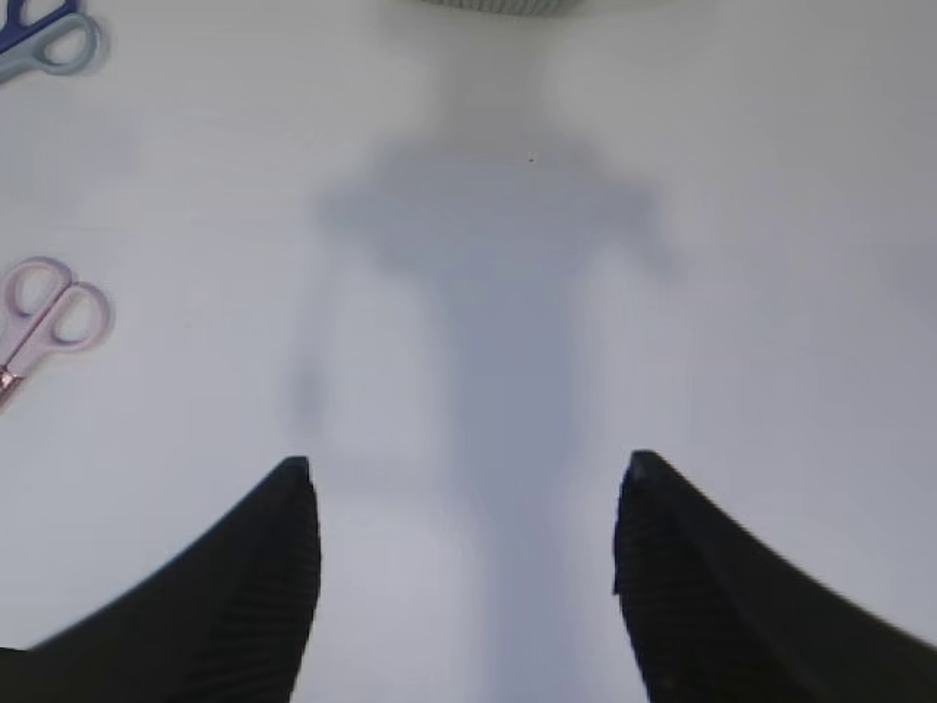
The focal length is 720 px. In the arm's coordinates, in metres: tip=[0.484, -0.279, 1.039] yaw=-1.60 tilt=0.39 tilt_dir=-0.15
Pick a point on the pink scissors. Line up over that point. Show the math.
Pink scissors: pixel (31, 337)
Spot straight below the gripper: (431, 355)
Error right in the picture ~ -0.194 m
Error up in the picture ~ 0.011 m
Picture right, in the arm's axes = (cos(yaw), sin(yaw)) = (cos(-1.60), sin(-1.60)) = (-0.029, -1.000)
Picture up, in the arm's axes = (-sin(yaw), cos(yaw)) = (1.000, -0.029)
Move = error right * picture right + error up * picture up = -0.194 * (-0.029, -1.000) + 0.011 * (1.000, -0.029) = (0.017, 0.194) m
Target = tip + move = (0.484, -0.279) + (0.017, 0.194) = (0.501, -0.085) m
Distance to move = sqrt(0.017**2 + 0.194**2) = 0.195 m
Lined up before the move (within 0.02 m)? 0.195 >= 0.02, so no
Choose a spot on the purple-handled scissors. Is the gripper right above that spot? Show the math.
Purple-handled scissors: pixel (27, 43)
Spot straight below the gripper: (431, 355)
Error right in the picture ~ -0.199 m
Error up in the picture ~ 0.156 m
Picture right, in the arm's axes = (cos(yaw), sin(yaw)) = (cos(-1.60), sin(-1.60)) = (-0.029, -1.000)
Picture up, in the arm's axes = (-sin(yaw), cos(yaw)) = (1.000, -0.029)
Move = error right * picture right + error up * picture up = -0.199 * (-0.029, -1.000) + 0.156 * (1.000, -0.029) = (0.162, 0.194) m
Target = tip + move = (0.484, -0.279) + (0.162, 0.194) = (0.646, -0.085) m
Distance to move = sqrt(0.162**2 + 0.194**2) = 0.253 m
Lined up (within 0.02 m)? 0.253 >= 0.02, so no
